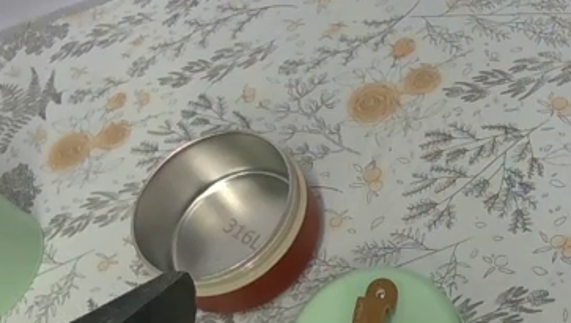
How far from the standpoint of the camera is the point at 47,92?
657 millimetres

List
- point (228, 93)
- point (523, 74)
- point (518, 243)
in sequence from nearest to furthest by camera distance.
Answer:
point (518, 243)
point (523, 74)
point (228, 93)

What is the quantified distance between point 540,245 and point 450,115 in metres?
0.122

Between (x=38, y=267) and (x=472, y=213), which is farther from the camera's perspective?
(x=38, y=267)

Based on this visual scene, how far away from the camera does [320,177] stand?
0.489m

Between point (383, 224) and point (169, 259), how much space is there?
0.141 meters

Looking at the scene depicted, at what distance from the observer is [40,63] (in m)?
0.684

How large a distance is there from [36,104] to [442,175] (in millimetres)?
385

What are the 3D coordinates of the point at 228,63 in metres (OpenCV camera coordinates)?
(-0.045, -0.081, 0.592)

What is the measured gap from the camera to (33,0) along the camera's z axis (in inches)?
29.30

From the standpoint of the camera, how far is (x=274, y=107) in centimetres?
54.4

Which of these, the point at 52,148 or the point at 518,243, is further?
the point at 52,148

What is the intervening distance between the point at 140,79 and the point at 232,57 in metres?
0.085

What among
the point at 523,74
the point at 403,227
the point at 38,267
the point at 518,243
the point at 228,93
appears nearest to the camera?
the point at 518,243

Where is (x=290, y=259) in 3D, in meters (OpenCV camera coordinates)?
(0.004, 0.060, 0.422)

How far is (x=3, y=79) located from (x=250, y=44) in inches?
9.96

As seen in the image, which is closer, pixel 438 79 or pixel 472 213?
pixel 472 213

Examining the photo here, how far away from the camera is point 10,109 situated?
65.9 cm

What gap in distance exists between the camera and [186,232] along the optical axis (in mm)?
473

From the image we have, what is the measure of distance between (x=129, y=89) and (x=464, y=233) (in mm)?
333

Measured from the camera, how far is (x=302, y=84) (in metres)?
0.547

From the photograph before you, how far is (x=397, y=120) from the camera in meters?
0.494

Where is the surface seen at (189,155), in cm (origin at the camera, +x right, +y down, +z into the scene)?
(-6.2, -0.4, 47.4)
